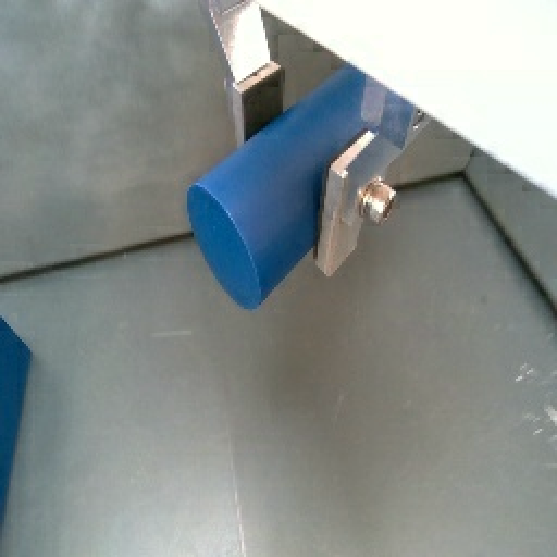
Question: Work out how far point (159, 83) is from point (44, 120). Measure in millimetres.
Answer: 89 millimetres.

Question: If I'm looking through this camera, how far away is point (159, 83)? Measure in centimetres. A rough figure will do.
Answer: 27 centimetres.

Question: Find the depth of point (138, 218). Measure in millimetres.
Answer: 278 millimetres.

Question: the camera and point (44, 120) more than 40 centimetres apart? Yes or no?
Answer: No.

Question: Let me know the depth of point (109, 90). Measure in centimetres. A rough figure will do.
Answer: 26 centimetres.

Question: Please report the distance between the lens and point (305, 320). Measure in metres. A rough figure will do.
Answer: 0.25 metres.

